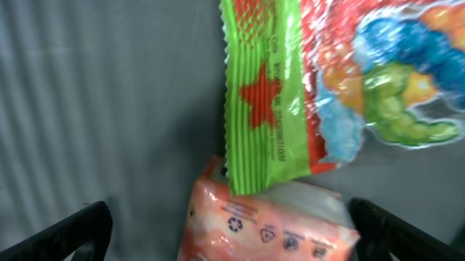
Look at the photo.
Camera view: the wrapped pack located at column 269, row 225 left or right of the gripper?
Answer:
Right
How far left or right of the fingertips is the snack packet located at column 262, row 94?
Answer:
0.9 centimetres to the right
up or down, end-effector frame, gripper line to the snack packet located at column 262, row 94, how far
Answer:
5.2 centimetres up
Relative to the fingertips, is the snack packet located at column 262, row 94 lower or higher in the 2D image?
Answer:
Higher
